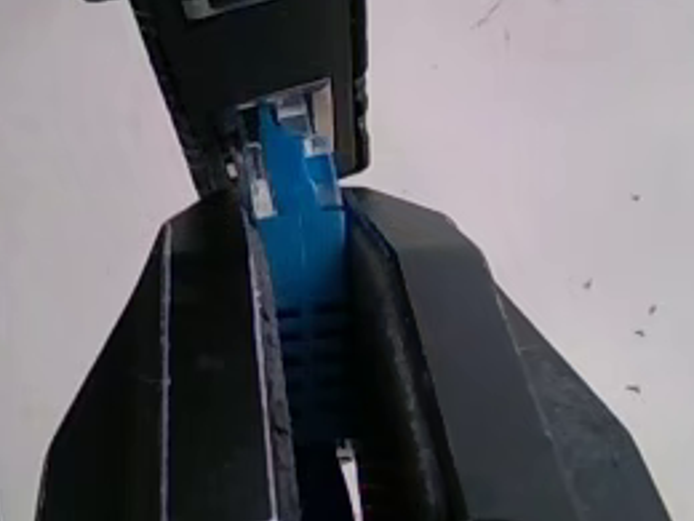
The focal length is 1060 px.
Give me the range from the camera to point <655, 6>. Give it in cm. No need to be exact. 22 centimeters
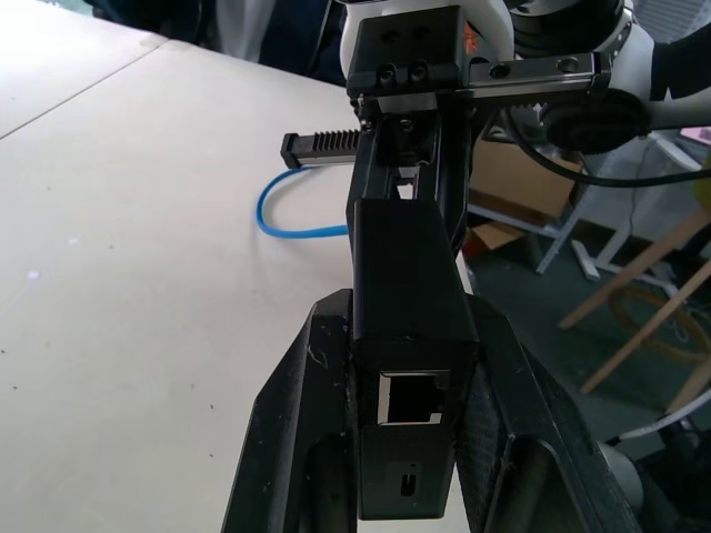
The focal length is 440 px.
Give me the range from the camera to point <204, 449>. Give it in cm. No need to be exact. 19 centimeters
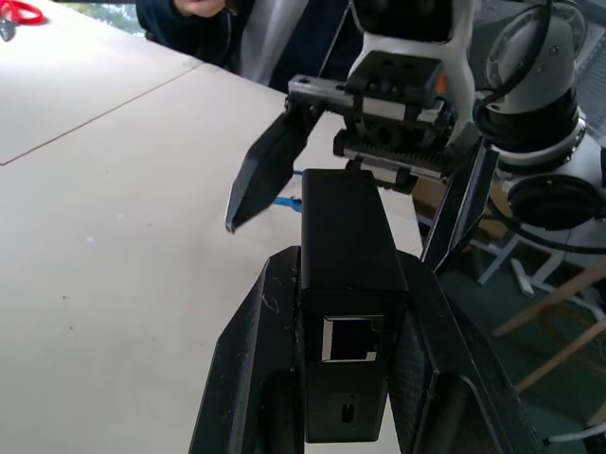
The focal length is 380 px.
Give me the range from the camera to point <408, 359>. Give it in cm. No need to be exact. 7 centimeters
